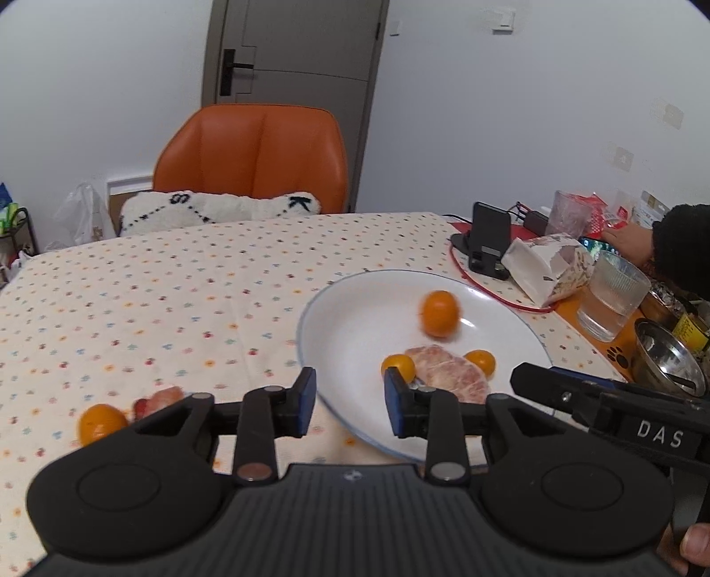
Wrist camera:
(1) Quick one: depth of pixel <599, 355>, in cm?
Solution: 31.1 cm.
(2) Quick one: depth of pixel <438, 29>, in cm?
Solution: 103.0 cm.
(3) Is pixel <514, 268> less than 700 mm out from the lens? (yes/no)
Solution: Yes.
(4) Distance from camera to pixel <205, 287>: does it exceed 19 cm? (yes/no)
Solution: Yes.
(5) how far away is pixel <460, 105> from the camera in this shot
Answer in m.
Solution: 1.063 m.
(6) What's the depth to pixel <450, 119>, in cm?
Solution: 113.0 cm.
